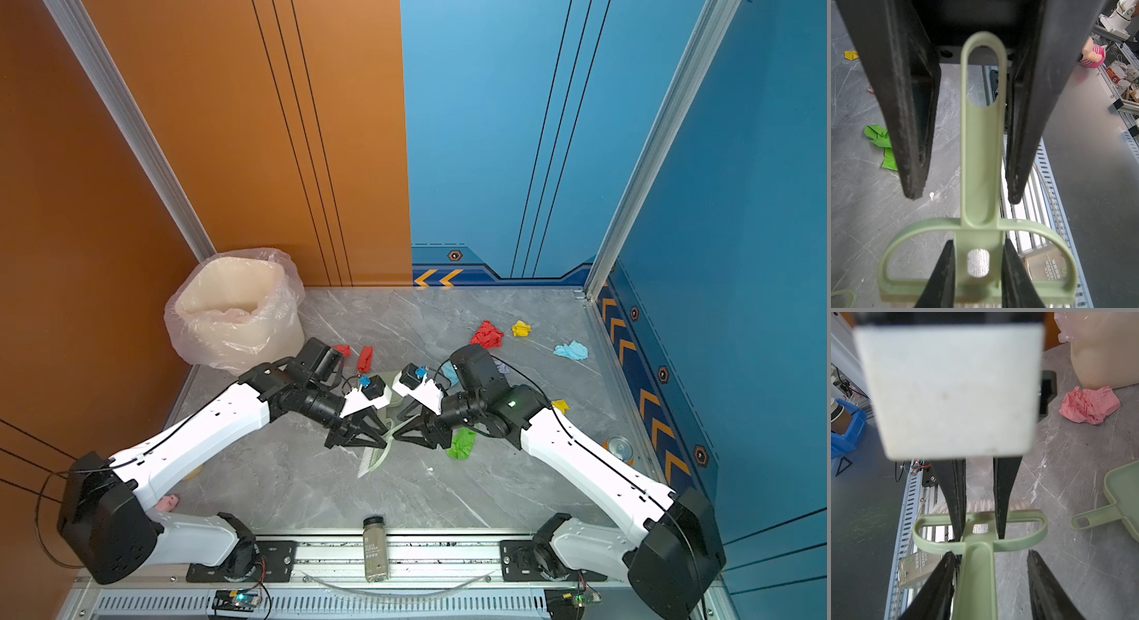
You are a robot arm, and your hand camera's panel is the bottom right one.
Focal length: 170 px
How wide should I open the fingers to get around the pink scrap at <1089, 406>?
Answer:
7.8 cm.
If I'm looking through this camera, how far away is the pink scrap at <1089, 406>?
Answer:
36.8 cm.
